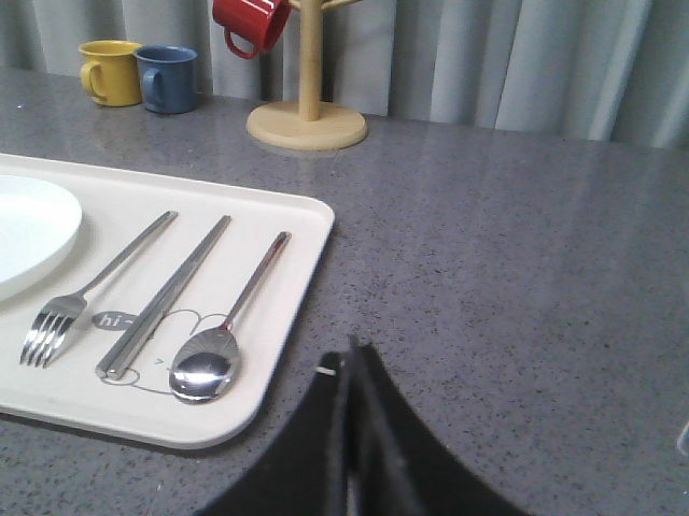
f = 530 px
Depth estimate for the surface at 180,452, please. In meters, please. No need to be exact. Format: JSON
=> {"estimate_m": 0.27}
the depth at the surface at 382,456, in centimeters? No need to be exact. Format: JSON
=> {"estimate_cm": 7}
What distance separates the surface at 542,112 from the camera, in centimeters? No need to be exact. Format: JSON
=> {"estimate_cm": 69}
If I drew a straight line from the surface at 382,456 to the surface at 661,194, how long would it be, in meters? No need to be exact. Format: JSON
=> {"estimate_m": 0.59}
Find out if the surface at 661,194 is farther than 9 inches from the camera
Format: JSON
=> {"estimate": true}
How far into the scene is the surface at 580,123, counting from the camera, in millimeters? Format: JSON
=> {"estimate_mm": 689}
